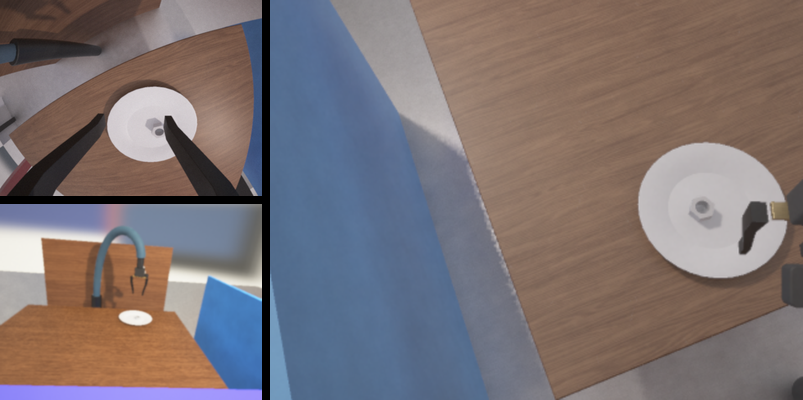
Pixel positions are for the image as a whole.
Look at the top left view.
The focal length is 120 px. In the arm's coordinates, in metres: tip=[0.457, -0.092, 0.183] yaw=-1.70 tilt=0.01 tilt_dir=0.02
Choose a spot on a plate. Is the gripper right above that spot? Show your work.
Plate: pixel (141, 118)
Spot straight below the gripper: (139, 89)
Gap right in the picture ~ 0.005 m
Gap up in the picture ~ -0.073 m
Picture right, in the arm's axes = (cos(yaw), sin(yaw)) = (cos(-1.70), sin(-1.70)) = (-0.129, -0.992)
Picture up, in the arm's axes = (-sin(yaw), cos(yaw)) = (0.992, -0.129)
Move = gap right * picture right + gap up * picture up = 0.005 * (-0.129, -0.992) + (-0.073) * (0.992, -0.129) = (-0.073, 0.004) m
Goal = tip + move = (0.457, -0.092) + (-0.073, 0.004) = (0.384, -0.088) m
Distance to move = sqrt((-0.073)**2 + 0.004**2) = 0.073 m
Lined up (within 0.02 m)? 0.073 >= 0.02, so no
